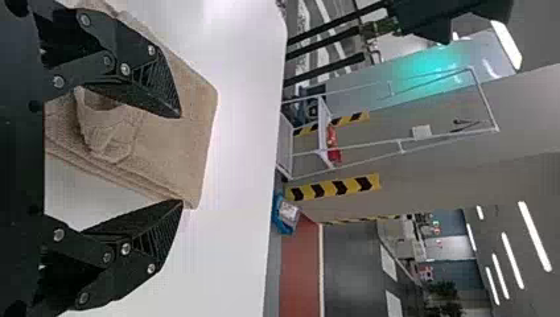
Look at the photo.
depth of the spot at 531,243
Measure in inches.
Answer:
Close to 207.3 inches.
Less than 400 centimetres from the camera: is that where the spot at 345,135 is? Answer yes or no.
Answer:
yes
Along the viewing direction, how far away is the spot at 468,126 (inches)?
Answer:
Somewhere near 79.0 inches.
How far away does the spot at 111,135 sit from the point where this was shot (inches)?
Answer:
It's 10.3 inches away.
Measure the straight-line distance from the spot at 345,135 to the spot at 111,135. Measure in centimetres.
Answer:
Around 237.6 centimetres, point to point.
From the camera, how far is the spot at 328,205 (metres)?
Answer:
Its depth is about 2.588 metres.
